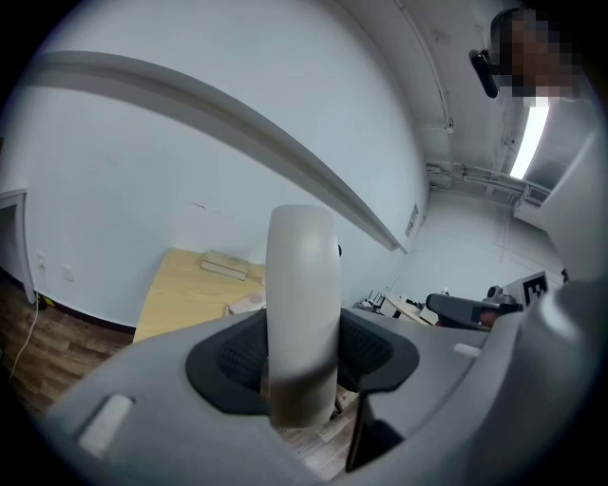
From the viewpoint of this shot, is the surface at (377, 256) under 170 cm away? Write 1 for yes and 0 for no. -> 0
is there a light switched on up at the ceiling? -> yes, there's a bright long light on at the ceiling.
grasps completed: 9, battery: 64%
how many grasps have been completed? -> 9 grasps
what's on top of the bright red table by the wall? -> the table by the wall is actually a light wood colour, not red, and it has a pale box-like item on it.
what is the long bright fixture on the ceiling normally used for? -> it's normally used for lighting up the room.
